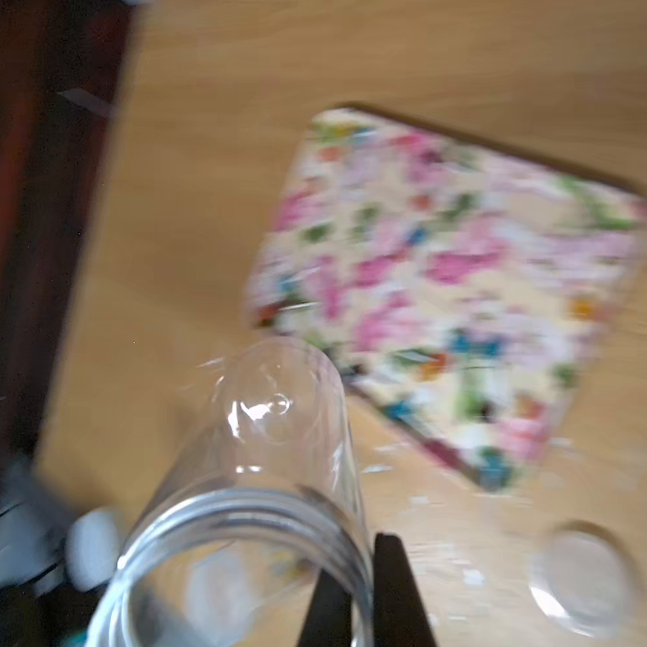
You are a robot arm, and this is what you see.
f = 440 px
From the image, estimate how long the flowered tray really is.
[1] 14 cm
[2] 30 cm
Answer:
[2]
